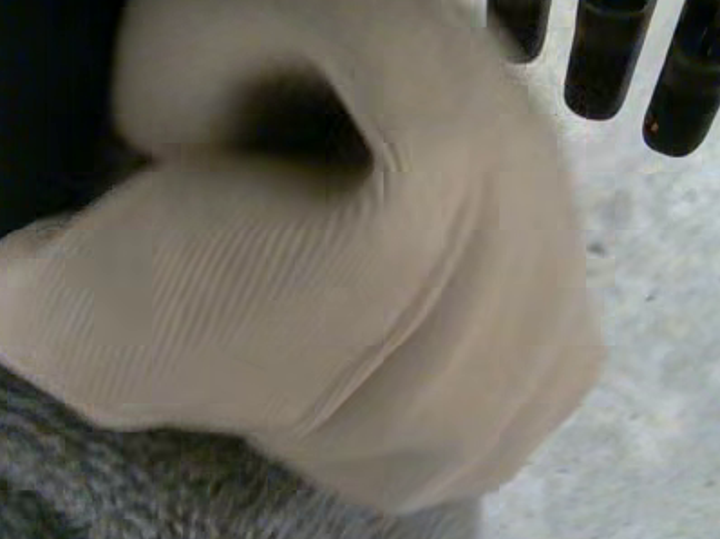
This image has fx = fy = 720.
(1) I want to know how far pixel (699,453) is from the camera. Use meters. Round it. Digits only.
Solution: 0.52
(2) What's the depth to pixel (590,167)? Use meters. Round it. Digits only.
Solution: 0.52
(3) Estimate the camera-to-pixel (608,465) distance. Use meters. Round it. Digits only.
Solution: 0.53
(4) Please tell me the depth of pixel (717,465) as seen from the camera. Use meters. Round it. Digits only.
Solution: 0.52
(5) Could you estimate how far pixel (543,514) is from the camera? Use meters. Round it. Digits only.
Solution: 0.53
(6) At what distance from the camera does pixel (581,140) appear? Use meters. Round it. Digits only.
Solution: 0.53
